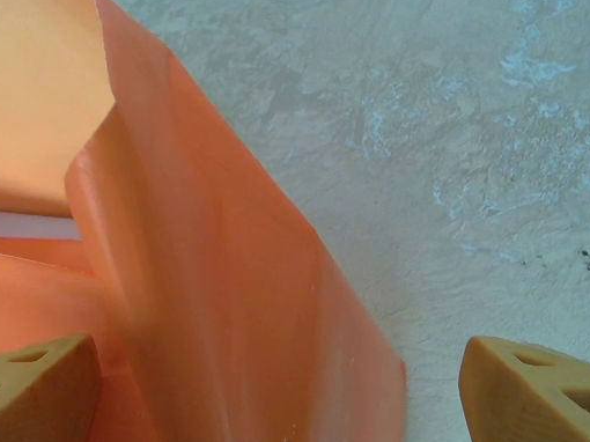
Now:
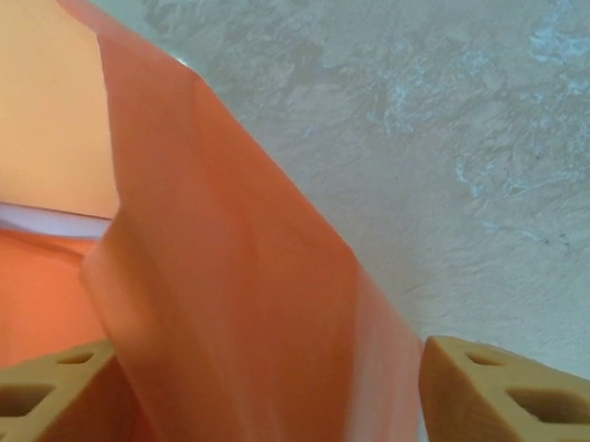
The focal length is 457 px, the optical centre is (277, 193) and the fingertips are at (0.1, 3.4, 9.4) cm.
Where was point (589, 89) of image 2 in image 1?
[559, 112]
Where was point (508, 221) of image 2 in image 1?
[485, 243]
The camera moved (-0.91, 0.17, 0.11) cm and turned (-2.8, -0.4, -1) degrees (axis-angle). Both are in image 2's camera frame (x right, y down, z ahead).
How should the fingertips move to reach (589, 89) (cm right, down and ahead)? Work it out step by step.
In image 1: (559, 112)
Lens distortion: small
With the camera's turn undone = (559, 112) rotated by (2.8, 0.4, 1) degrees = (568, 93)
Disparity in x = 568 - 589 = -21 px
Pixels from centre = 568 - 277 = 291 px
Depth = (focal length × move right - pixels from centre × move ahead) / disparity = (457 × (-0.91) - 291 × 0.11) / (-21) = (-415.87 - 32.01) / (-21) = -447.88 / (-21) = 21.3 cm
Right of the camera ≈ 14.7 cm
Down from the camera ≈ -4.9 cm
Offset = (right, down, depth) - fingertips = (14.7, -4.9, 21.3) - (0.1, 3.4, 9.4) = (14.6, -8.3, 11.9) cm
Between the fingers? no
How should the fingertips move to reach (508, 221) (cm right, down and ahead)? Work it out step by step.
In image 1: (485, 243)
Lens distortion: small
With the camera's turn undone = (485, 243) rotated by (2.8, 0.4, 1) degrees = (487, 224)
Disparity in x = 487 - 508 = -21 px
Pixels from centre = 487 - 277 = 210 px
Depth = (focal length × move right - pixels from centre × move ahead) / disparity = (457 × (-0.91) - 210 × 0.11) / (-21) = (-415.87 - 23.1) / (-21) = -438.97 / (-21) = 20.9 cm
Right of the camera = (x - centre x) × depth / focal length = (508 - 277) × 20.9 / 457 = 10.6 cm
Down from the camera = (y - centre y) × depth / focal length = (221 - 193) × 20.9 / 457 = 1.3 cm
Offset = (right, down, depth) - fingertips = (10.6, 1.3, 20.9) - (0.1, 3.4, 9.4) = (10.5, -2.1, 11.5) cm
Between the fingers? no
